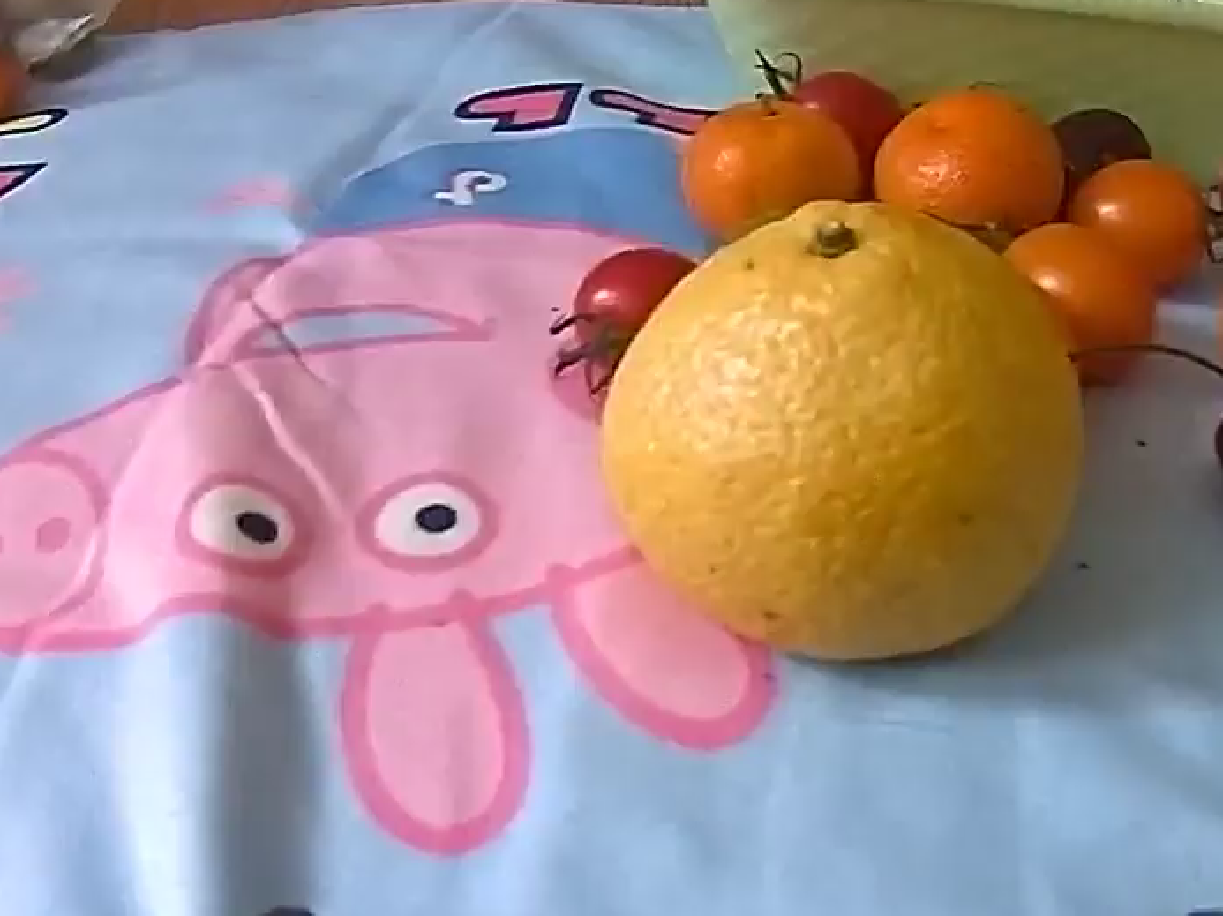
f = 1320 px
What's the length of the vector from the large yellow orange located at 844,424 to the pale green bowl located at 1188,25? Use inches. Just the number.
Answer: 7.3
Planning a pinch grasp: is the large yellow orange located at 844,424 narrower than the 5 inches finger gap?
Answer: yes
